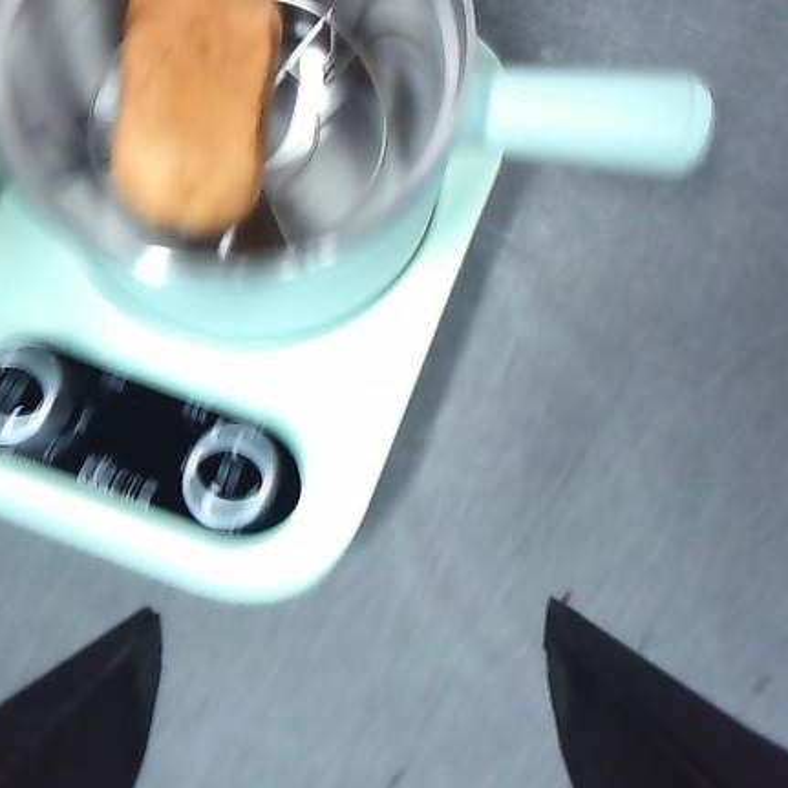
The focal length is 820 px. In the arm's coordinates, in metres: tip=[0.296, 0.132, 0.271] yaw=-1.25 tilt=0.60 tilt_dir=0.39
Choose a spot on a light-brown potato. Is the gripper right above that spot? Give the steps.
Light-brown potato: at (196, 55)
Going straight down, the gripper lands at: (374, 629)
Error right in the picture ~ -0.055 m
Error up in the picture ~ 0.174 m
Picture right, in the arm's axes = (cos(yaw), sin(yaw)) = (cos(-1.25), sin(-1.25)) = (0.315, -0.949)
Picture up, in the arm's axes = (-sin(yaw), cos(yaw)) = (0.949, 0.315)
Move = error right * picture right + error up * picture up = -0.055 * (0.315, -0.949) + 0.174 * (0.949, 0.315) = (0.148, 0.107) m
New position = tip + move = (0.296, 0.132) + (0.148, 0.107) = (0.444, 0.239) m
Distance to move = sqrt(0.148**2 + 0.107**2) = 0.183 m
Lined up (within 0.02 m)? 0.183 >= 0.02, so no
